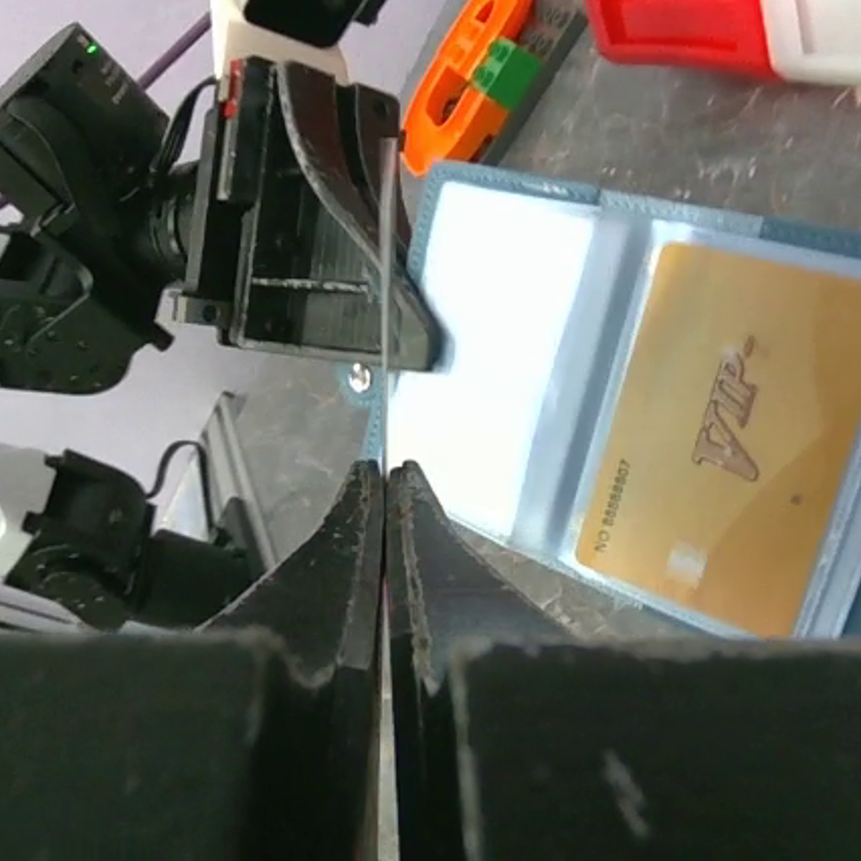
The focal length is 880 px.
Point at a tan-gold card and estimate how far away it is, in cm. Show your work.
Position in the image: (754, 366)
Endpoints: (683, 606), (784, 264)
Apparent span = sqrt((784 - 683)**2 + (606 - 264)**2) = 357 px
Physical span ~ 8.4 cm
Distance = focal length * physical span / apparent span = 880 * 8.4 / 357 = 20.7 cm
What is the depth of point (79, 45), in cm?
33.4
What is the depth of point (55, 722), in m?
0.03
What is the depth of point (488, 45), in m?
0.51
